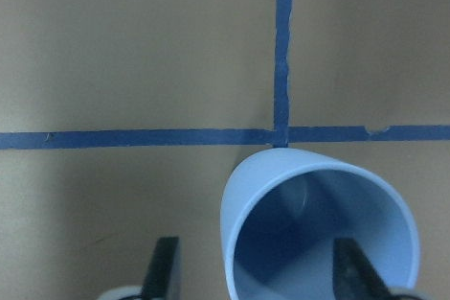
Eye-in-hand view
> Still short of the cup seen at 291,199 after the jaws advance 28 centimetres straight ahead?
no
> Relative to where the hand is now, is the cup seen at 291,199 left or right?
right
